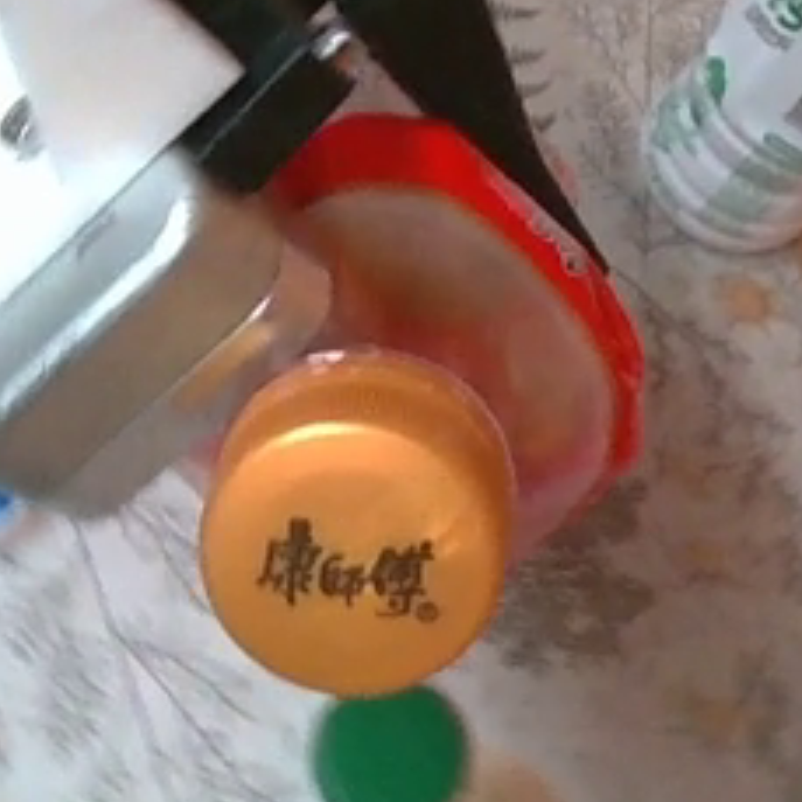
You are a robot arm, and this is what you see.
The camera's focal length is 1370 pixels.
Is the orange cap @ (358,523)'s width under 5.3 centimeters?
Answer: Yes
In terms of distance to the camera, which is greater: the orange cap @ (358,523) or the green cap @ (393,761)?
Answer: The green cap
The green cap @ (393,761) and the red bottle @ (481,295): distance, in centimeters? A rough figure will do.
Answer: 22 centimeters
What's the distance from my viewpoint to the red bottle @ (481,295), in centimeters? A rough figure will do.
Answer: 16 centimeters
